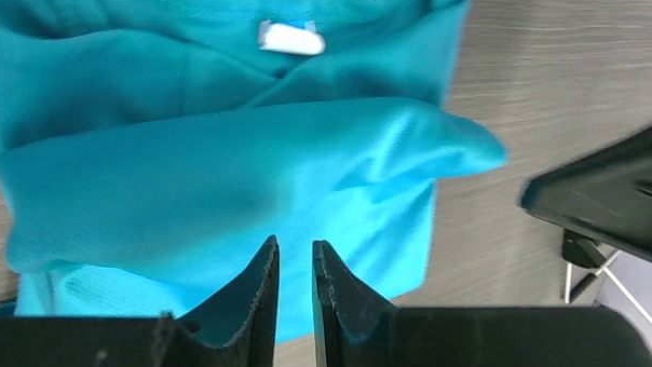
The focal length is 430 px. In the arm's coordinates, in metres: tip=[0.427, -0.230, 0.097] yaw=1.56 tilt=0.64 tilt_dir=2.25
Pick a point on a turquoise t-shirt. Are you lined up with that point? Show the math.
Turquoise t-shirt: pixel (159, 143)
Spot straight below the gripper: (270, 217)
Error right in the image ≈ -0.033 m
Error up in the image ≈ 0.032 m
Image right, in the arm's axes = (cos(yaw), sin(yaw)) = (cos(1.56), sin(1.56)) = (0.011, 1.000)
Image up, in the arm's axes = (-sin(yaw), cos(yaw)) = (-1.000, 0.011)
Move = error right × image right + error up × image up = -0.033 × (0.011, 1.000) + 0.032 × (-1.000, 0.011) = (-0.032, -0.033) m
Goal = tip + move = (0.427, -0.230) + (-0.032, -0.033) = (0.395, -0.263) m
Distance to move = √((-0.032)² + (-0.033)²) = 0.046 m
Lined up (within 0.02 m)? 0.046 ≥ 0.02, so no
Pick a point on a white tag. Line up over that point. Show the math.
White tag: pixel (276, 37)
Spot straight below the gripper: (270, 217)
Error right in the image ≈ 0.027 m
Error up in the image ≈ 0.060 m
Image right, in the arm's axes = (cos(yaw), sin(yaw)) = (cos(1.56), sin(1.56)) = (0.011, 1.000)
Image up, in the arm's axes = (-sin(yaw), cos(yaw)) = (-1.000, 0.011)
Move = error right × image right + error up × image up = 0.027 × (0.011, 1.000) + 0.060 × (-1.000, 0.011) = (-0.060, 0.028) m
Goal = tip + move = (0.427, -0.230) + (-0.060, 0.028) = (0.367, -0.202) m
Distance to move = √((-0.060)² + 0.028²) = 0.066 m
Lined up before the move (within 0.02 m)? 0.066 ≥ 0.02, so no
